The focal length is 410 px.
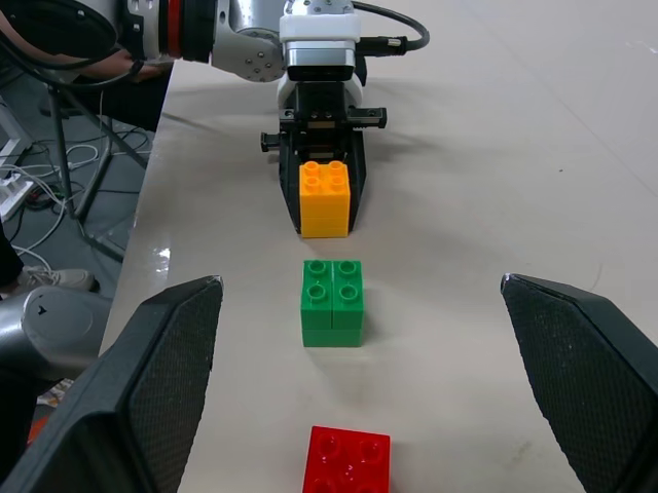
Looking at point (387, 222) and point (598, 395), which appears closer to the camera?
point (598, 395)

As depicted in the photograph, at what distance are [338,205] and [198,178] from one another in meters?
0.13

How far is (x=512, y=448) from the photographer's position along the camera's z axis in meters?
0.19

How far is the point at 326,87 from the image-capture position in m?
0.28

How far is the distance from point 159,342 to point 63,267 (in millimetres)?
1327

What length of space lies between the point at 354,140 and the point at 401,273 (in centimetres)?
10.6

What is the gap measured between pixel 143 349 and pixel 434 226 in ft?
0.81

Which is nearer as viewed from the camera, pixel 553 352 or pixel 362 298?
pixel 553 352

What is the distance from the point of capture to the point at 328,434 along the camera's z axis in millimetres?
161

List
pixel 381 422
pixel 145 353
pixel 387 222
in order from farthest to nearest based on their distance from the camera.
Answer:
pixel 387 222, pixel 381 422, pixel 145 353

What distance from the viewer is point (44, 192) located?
4.464ft

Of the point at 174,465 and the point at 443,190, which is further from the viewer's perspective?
the point at 443,190

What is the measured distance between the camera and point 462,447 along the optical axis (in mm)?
188

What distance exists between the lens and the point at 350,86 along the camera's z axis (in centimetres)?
29.7

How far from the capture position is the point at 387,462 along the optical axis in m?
0.16

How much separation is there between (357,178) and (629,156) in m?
0.25

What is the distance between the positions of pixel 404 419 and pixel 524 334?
126 millimetres

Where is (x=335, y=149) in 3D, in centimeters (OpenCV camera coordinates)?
(0.9, -7.2, 30.1)

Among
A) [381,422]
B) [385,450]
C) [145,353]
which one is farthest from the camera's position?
[381,422]

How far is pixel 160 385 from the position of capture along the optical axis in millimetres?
65

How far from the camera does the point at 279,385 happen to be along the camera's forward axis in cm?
21.1

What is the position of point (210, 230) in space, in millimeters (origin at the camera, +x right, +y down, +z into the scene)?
(-80, -11, 285)

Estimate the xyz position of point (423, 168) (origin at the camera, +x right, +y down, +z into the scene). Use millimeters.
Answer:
(80, -62, 329)
